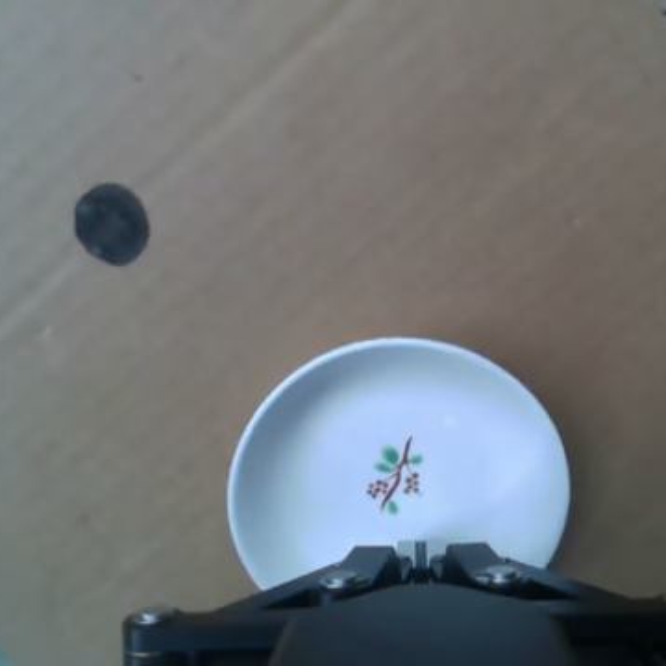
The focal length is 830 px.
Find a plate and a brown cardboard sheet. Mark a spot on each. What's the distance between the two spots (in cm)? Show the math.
Plate: pixel (400, 446), depth ≈ 24.1 cm
Brown cardboard sheet: pixel (461, 172), depth ≈ 24.1 cm
Gap across the image ≈ 8.1 cm
Depth gap = 24.1 − 24.1 = 0.0 cm
Total distance = √(gap across the image² + depth gap²) = √(8.1² + 0.0²) = 8.1 cm
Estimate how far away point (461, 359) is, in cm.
22.7
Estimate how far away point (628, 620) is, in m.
0.119
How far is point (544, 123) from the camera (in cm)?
23.9
